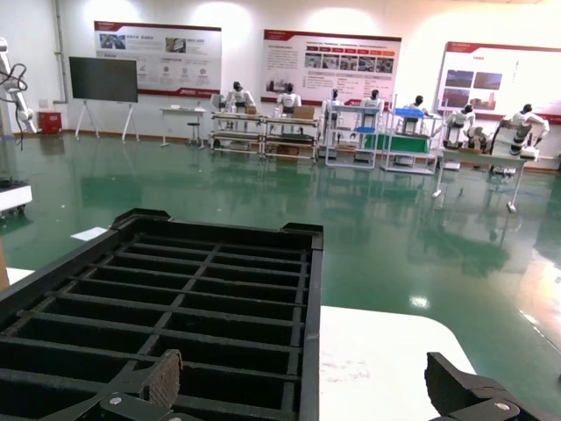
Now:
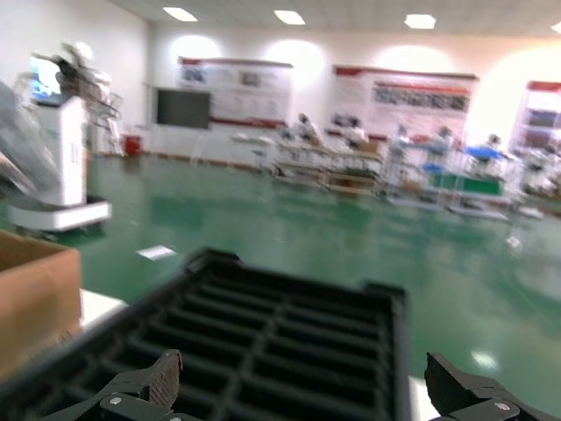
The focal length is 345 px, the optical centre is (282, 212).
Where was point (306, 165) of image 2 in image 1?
[244, 134]
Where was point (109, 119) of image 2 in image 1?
[19, 94]
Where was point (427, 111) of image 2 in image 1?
[358, 75]
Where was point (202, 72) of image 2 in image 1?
[124, 39]
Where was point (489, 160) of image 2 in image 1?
[417, 121]
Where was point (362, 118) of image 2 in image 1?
[296, 84]
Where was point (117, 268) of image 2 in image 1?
[50, 254]
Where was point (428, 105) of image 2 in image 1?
[358, 69]
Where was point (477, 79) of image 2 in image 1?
[402, 42]
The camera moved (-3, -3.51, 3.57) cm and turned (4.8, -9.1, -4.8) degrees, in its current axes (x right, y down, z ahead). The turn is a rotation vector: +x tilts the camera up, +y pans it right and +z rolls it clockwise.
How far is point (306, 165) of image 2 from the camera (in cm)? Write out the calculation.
Match in image 1: (244, 134)
Lens distortion: small
Without the rotation = (244, 134) rotated by (-4.8, 9.1, 4.8) degrees = (304, 164)
Shift in x = 304 - 306 = -2 px, too small to triangulate
Depth ~ 706.3 cm
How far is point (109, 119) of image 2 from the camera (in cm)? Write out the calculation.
Match in image 1: (19, 94)
Lens distortion: small
Without the rotation = (19, 94) rotated by (-4.8, 9.1, 4.8) degrees = (110, 118)
Shift in x = 110 - 109 = 1 px, too small to triangulate
Depth ~ 298.5 cm
